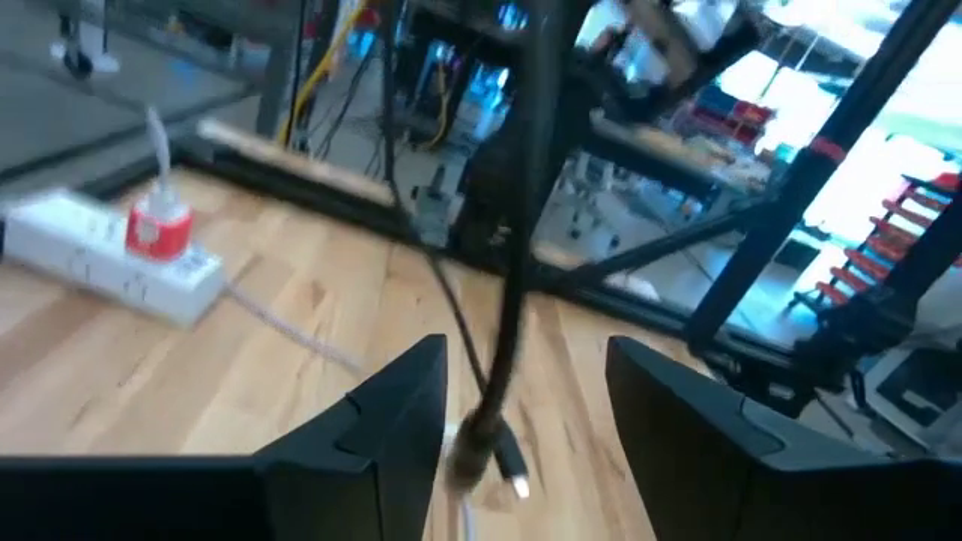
**Is the white power strip at a distance of less than 23 centimetres from the tips of the gripper fingers? True or false?**
false

